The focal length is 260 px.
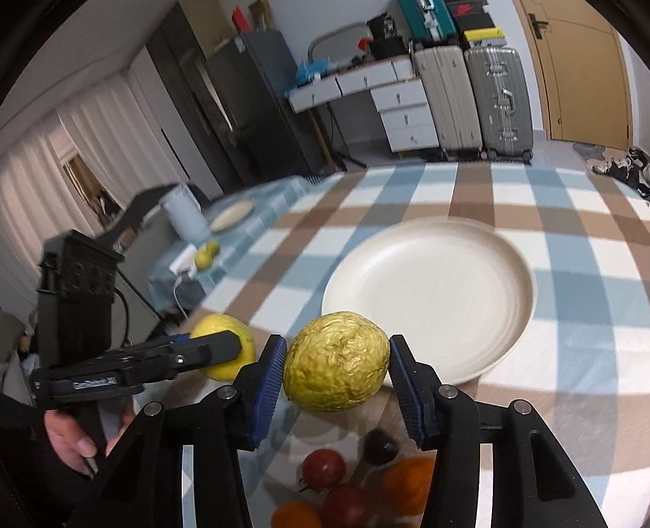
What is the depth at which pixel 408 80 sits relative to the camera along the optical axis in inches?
51.26

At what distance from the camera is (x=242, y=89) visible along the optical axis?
1.775m

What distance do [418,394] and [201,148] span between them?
323.3 centimetres

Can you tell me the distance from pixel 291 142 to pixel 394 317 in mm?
2079

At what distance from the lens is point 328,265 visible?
1.124 ft

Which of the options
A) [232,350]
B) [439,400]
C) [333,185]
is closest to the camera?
[439,400]

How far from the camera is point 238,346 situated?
0.161m

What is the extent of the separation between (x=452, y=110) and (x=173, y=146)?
3.161 meters

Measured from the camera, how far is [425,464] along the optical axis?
4.14 inches

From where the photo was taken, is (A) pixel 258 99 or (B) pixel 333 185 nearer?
(B) pixel 333 185

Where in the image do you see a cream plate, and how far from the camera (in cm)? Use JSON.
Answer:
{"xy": [434, 290], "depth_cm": 23.8}

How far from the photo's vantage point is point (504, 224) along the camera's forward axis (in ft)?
0.881

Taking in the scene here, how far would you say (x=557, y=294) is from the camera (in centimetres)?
17.1

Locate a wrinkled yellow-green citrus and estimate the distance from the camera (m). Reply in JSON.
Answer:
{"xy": [337, 367], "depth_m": 0.092}

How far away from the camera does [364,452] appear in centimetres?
14.3

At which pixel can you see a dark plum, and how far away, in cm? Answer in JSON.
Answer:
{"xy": [380, 446], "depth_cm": 13.7}

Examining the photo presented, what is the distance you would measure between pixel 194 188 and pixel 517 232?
197.8 centimetres

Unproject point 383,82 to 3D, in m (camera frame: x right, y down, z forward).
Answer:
(0.364, -1.204, 1.377)

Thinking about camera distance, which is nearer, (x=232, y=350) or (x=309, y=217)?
(x=232, y=350)

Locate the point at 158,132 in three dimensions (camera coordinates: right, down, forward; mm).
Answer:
(-2169, -1732, 2554)
